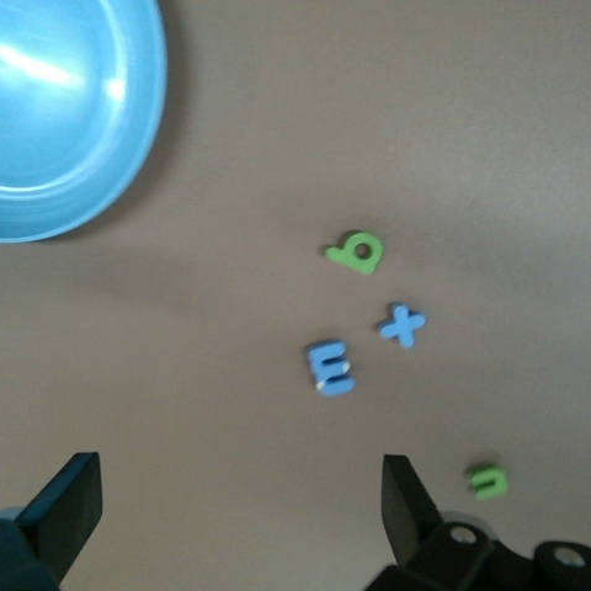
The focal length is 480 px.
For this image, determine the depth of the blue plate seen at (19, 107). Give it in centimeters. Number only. 27.5
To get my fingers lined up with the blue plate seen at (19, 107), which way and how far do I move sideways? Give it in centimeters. left: 13.6
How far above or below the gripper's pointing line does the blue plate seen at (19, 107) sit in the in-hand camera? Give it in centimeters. up: 16.4
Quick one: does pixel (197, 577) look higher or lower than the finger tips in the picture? lower
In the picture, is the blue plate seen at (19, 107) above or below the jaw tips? above
